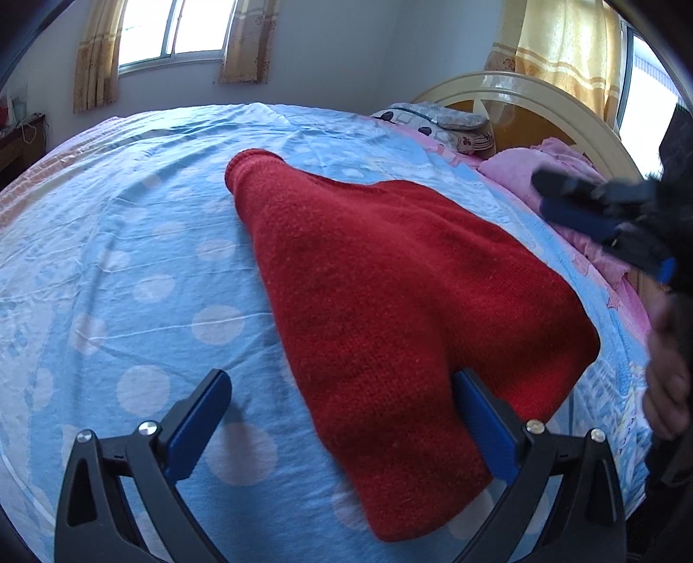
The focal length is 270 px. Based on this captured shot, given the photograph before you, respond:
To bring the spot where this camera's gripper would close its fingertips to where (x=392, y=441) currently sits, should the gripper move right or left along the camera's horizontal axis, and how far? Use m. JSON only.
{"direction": "right", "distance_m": 0.019}

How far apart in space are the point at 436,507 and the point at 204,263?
0.188 meters

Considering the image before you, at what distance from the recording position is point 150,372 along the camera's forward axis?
102 mm

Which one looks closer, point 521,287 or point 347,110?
point 521,287

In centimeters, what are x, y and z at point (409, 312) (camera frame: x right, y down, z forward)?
(2.8, 0.7, 10.3)

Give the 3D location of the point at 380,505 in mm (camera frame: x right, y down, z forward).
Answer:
(16, 77, 74)

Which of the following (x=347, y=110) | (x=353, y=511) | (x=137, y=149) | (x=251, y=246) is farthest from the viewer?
(x=347, y=110)

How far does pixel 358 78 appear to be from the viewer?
1627 mm

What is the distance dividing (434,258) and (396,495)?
121mm

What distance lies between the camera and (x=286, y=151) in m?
0.366

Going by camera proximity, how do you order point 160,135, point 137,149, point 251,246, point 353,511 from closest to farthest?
point 353,511
point 251,246
point 137,149
point 160,135

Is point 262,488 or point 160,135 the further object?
point 160,135

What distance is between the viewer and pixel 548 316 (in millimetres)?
117

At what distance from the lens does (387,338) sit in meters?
0.095

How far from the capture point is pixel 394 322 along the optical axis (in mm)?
99

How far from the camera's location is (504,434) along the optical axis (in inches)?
2.38

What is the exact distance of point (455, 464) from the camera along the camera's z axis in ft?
0.249

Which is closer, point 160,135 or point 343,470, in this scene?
point 343,470

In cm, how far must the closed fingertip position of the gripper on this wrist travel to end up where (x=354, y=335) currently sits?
3.9

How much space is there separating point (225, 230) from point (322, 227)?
115 millimetres

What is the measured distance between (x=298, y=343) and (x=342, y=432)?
0.129 feet

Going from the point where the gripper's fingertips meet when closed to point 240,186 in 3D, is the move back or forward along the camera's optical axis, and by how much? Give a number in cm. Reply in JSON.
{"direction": "forward", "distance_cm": 4.8}

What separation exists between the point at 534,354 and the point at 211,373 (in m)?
0.158

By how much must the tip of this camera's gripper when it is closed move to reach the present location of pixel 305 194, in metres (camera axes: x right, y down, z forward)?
(-0.018, -0.091, 0.008)

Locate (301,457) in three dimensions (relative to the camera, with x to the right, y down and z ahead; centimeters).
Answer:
(-1.6, 6.8, 9.5)

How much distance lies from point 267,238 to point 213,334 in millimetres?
58

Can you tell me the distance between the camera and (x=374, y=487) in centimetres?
7.8
